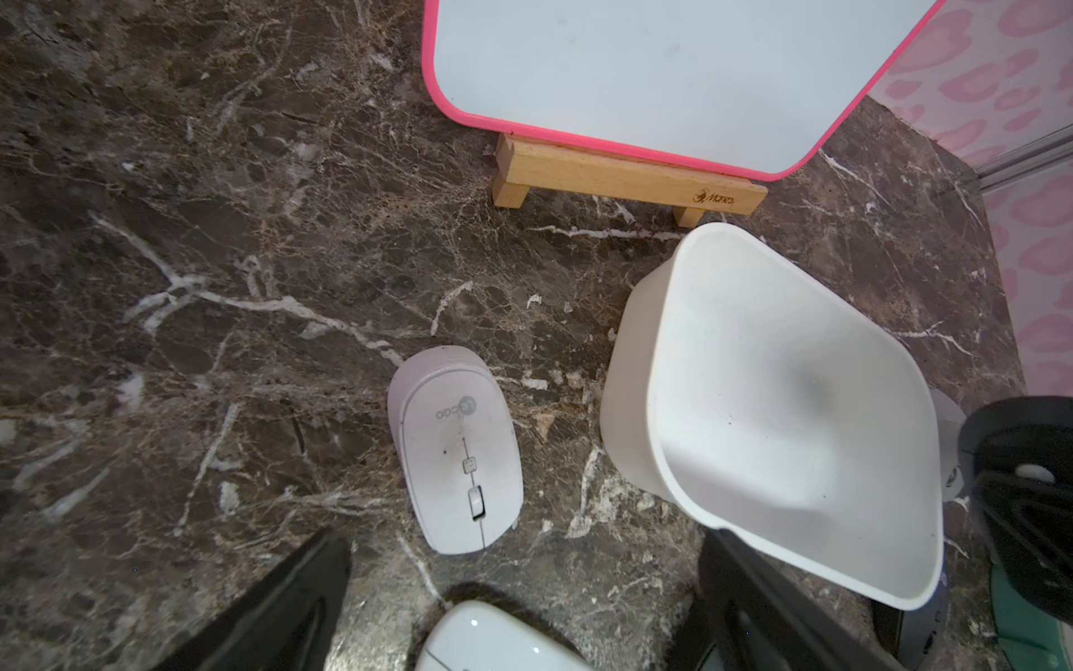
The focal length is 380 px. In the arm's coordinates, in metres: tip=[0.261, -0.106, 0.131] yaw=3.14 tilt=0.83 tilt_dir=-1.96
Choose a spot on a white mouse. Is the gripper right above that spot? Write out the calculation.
White mouse: pixel (452, 427)
Going straight down, the gripper lands at: (449, 504)
Error right in the picture ≈ -0.002 m
Error up in the picture ≈ 0.032 m
Picture right, in the arm's axes = (cos(yaw), sin(yaw)) = (cos(3.14), sin(3.14)) = (-1.000, 0.002)
Picture up, in the arm's axes = (-sin(yaw), cos(yaw)) = (-0.002, -1.000)
Move = error right × picture right + error up × picture up = -0.002 × (-1.000, 0.002) + 0.032 × (-0.002, -1.000) = (0.002, -0.032) m
New position = tip + move = (0.261, -0.106) + (0.002, -0.032) = (0.263, -0.138) m
Length of the move = √(0.002² + (-0.032)²) = 0.032 m
Lined up (within 0.02 m)? 0.032 ≥ 0.02, so no
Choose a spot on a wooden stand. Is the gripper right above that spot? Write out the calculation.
Wooden stand: pixel (538, 164)
Going straight down, the gripper lands at: (449, 504)
Error right in the picture ≈ 0.030 m
Error up in the picture ≈ 0.158 m
Picture right, in the arm's axes = (cos(yaw), sin(yaw)) = (cos(3.14), sin(3.14)) = (-1.000, 0.002)
Picture up, in the arm's axes = (-sin(yaw), cos(yaw)) = (-0.002, -1.000)
Move = error right × picture right + error up × picture up = 0.030 × (-1.000, 0.002) + 0.158 × (-0.002, -1.000) = (-0.030, -0.158) m
New position = tip + move = (0.261, -0.106) + (-0.030, -0.158) = (0.231, -0.264) m
Length of the move = √((-0.030)² + (-0.158)²) = 0.161 m
Lined up (within 0.02 m)? 0.161 ≥ 0.02, so no
